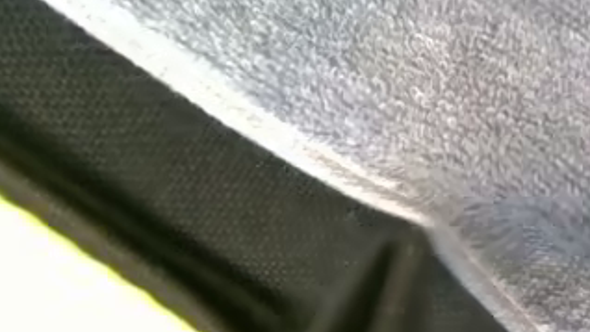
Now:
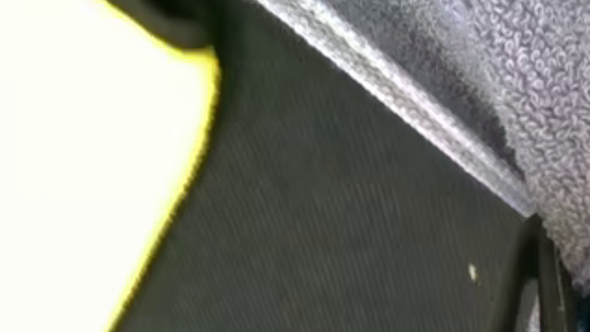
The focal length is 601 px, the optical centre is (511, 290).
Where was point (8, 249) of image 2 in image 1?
out of view
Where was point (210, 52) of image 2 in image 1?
out of view
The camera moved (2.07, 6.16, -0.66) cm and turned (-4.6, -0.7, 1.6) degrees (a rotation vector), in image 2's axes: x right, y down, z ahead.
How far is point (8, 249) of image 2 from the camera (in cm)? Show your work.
In image 1: out of view, so can't triangulate
Depth by eye ≈ 16.7 cm
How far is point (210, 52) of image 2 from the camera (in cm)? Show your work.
In image 1: out of view, so can't triangulate
Depth by eye ≈ 13.8 cm
